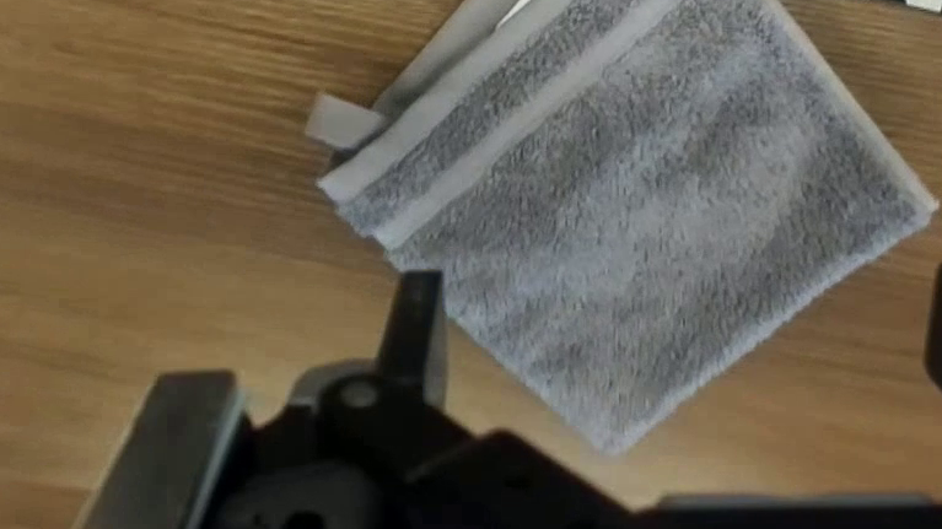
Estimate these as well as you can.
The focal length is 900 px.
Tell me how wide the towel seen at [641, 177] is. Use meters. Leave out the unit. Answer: 0.169
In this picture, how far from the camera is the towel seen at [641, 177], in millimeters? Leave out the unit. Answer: 337
